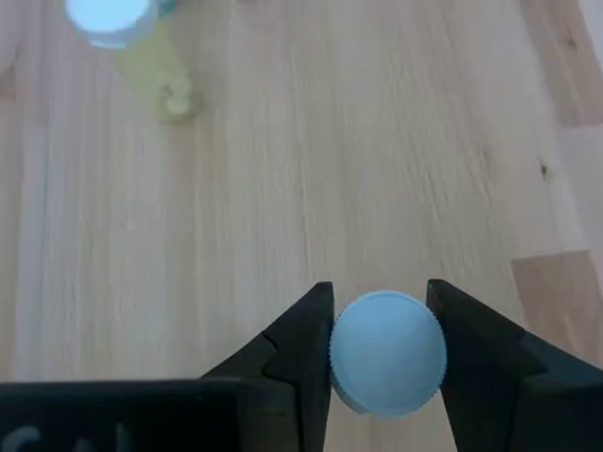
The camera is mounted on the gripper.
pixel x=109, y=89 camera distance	0.20m
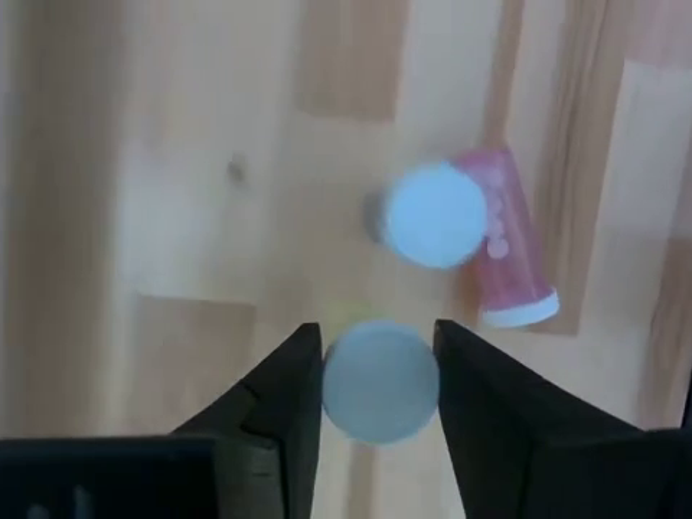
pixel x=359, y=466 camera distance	0.19m
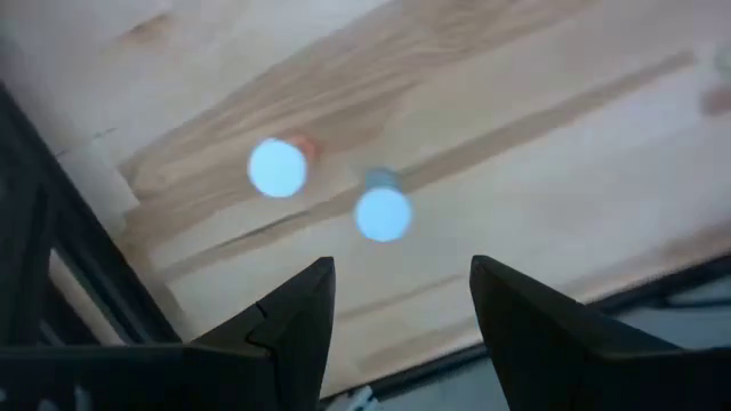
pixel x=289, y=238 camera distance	0.24m
